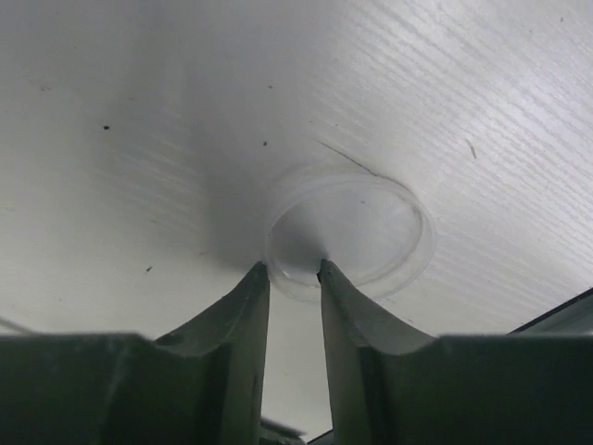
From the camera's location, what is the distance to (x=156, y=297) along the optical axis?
0.528 feet

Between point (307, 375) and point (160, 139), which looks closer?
point (160, 139)

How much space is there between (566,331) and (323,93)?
197 mm

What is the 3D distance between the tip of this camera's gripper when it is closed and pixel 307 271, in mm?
7

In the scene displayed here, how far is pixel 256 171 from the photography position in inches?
4.66

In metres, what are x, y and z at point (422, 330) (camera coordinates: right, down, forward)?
(0.066, 0.054, 0.190)

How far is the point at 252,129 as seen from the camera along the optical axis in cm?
10.8

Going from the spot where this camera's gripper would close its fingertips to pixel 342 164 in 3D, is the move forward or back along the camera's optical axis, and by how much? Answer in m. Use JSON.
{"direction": "back", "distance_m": 0.031}

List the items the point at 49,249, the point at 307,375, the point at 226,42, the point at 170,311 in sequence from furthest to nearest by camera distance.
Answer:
the point at 307,375
the point at 170,311
the point at 49,249
the point at 226,42

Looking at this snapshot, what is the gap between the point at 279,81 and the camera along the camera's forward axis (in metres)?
0.099

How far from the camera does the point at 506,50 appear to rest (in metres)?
0.096

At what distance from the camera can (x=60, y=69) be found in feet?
0.309

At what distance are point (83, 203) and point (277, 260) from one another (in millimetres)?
73

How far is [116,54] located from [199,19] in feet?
0.079

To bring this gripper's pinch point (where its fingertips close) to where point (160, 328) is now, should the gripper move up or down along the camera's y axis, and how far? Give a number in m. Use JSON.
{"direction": "down", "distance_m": 0.033}

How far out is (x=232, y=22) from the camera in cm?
8.9

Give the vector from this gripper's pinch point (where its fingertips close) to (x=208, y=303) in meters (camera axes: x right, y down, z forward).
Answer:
(-0.039, 0.018, 0.017)

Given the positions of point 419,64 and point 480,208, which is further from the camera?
point 480,208

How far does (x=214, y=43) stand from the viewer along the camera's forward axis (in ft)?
0.301

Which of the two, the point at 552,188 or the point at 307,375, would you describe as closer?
the point at 552,188

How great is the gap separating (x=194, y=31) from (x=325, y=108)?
0.131 feet

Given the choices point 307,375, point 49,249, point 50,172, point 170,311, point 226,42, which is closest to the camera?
point 226,42

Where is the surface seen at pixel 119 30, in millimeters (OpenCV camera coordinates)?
(-44, -49, 89)

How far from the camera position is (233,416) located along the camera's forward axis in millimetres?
67

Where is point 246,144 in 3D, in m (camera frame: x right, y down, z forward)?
(-0.016, -0.026, 0.112)

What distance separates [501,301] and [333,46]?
14.8 centimetres

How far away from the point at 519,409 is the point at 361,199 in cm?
10.2
